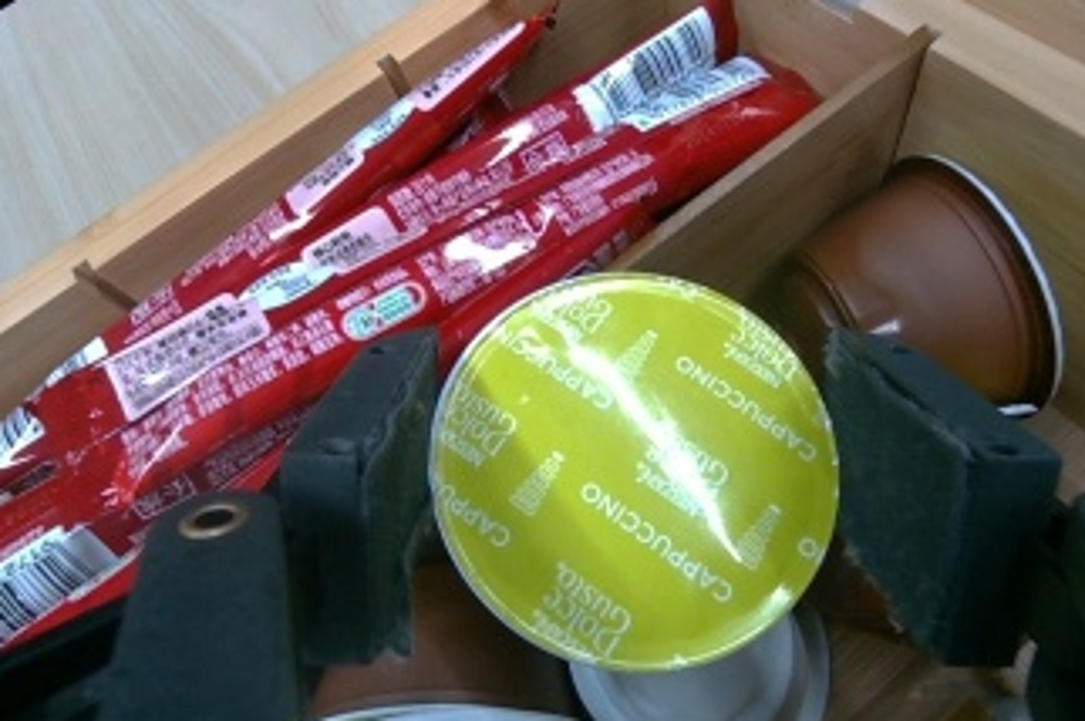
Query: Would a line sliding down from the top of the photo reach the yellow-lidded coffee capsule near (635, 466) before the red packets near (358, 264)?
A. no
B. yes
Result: A
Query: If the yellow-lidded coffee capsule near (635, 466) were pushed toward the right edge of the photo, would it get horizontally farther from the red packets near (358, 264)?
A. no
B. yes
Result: B
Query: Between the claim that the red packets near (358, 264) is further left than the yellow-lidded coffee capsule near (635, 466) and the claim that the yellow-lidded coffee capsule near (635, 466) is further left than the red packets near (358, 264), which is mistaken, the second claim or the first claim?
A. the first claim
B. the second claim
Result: B
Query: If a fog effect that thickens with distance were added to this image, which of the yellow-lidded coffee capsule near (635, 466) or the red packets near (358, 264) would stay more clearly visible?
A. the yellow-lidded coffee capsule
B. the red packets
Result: A
